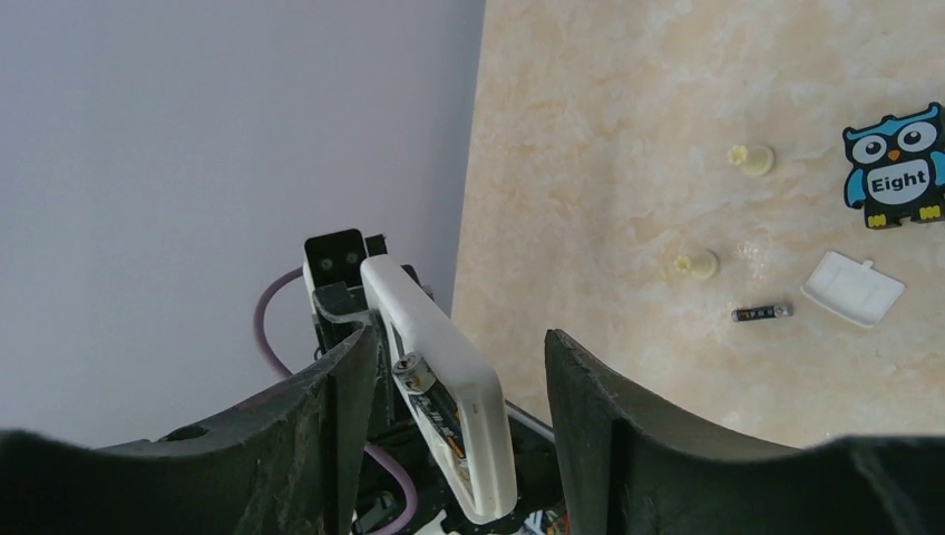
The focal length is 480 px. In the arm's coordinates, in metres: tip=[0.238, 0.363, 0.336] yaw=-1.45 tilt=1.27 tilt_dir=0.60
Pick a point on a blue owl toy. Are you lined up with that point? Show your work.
Blue owl toy: pixel (894, 188)
Spot straight below the gripper: (459, 337)
Offset right in the image: about 0.037 m
Offset up in the image: about 0.091 m
Image right, in the arm's axes = (cos(yaw), sin(yaw)) = (cos(-1.45), sin(-1.45)) = (0.121, -0.993)
Image up, in the arm's axes = (-sin(yaw), cos(yaw)) = (0.993, 0.121)
Move = offset right * image right + offset up * image up = 0.037 * (0.121, -0.993) + 0.091 * (0.993, 0.121) = (0.095, -0.026) m
Goal = tip + move = (0.238, 0.363) + (0.095, -0.026) = (0.333, 0.337) m
Length of the move = sqrt(0.095^2 + (-0.026)^2) = 0.098 m
Lined up (within 0.02 m)? 0.098 >= 0.02, so no
